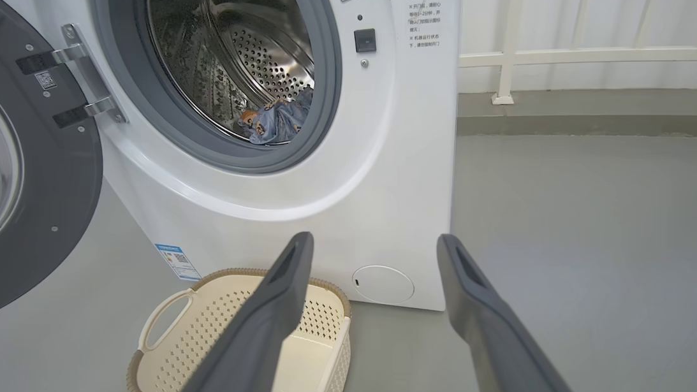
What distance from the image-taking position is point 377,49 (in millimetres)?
317

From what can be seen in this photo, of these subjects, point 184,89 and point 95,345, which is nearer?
point 184,89

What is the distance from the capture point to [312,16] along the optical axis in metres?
0.315

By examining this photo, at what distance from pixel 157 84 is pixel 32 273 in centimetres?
31.3

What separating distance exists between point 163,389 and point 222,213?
0.261 metres

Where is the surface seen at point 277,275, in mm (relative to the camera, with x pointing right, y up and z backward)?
(-18, -21, -82)

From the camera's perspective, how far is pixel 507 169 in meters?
0.888

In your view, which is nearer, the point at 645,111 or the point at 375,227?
the point at 375,227

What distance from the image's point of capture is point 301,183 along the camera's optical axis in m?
0.457

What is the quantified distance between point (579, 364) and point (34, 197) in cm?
78.5

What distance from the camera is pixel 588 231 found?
2.114ft

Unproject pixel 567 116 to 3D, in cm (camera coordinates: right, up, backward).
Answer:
(71.1, 25.6, -96.6)

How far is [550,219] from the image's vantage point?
0.696 metres

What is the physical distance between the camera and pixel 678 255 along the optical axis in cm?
55.5

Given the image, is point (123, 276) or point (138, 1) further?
point (123, 276)

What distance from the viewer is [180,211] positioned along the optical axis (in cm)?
54.5

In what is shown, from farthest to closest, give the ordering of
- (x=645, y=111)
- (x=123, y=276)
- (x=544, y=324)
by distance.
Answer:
(x=645, y=111), (x=123, y=276), (x=544, y=324)

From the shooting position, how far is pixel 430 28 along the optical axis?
279 millimetres

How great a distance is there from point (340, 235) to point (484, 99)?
0.864 m

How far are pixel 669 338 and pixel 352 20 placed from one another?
0.644 metres

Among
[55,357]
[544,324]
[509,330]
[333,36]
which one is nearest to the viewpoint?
[509,330]

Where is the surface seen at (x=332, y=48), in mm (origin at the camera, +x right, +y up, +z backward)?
(-16, 156, -329)

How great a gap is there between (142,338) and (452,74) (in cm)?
51.7
